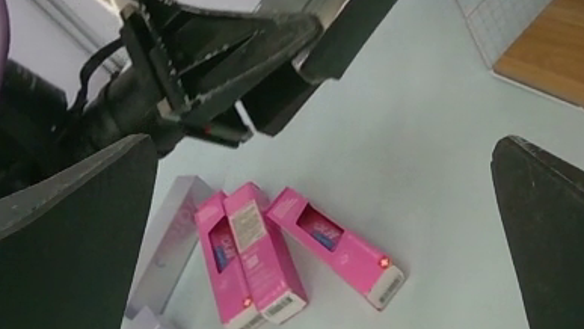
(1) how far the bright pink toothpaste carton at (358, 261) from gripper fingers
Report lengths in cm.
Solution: 38.0
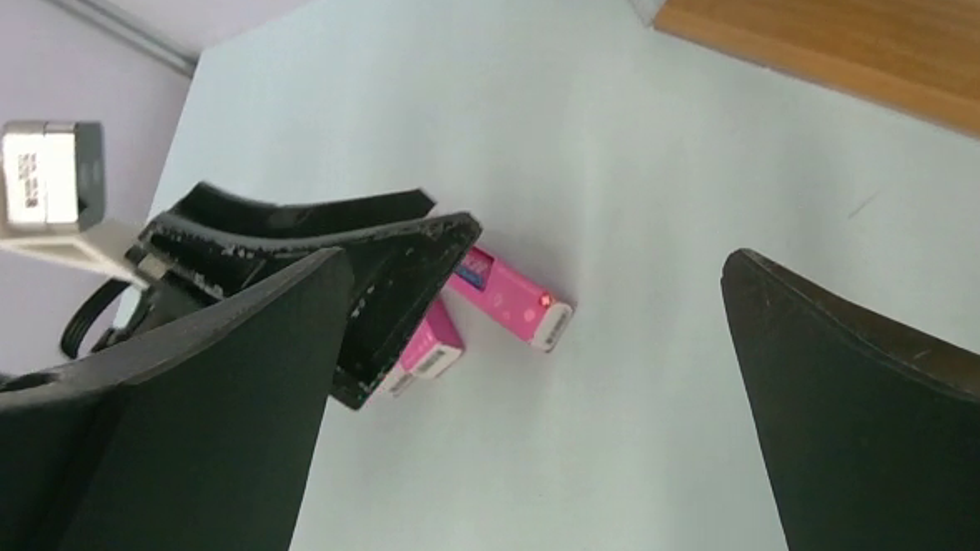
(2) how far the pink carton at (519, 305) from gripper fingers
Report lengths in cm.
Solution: 30.9
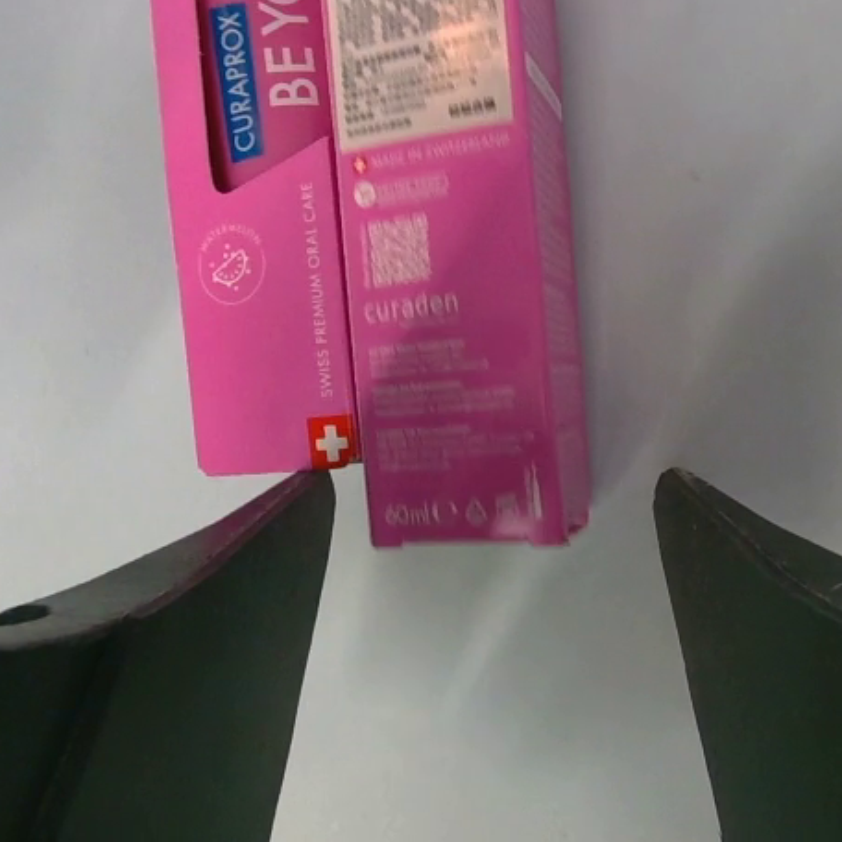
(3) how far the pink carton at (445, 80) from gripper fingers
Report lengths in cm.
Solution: 7.8
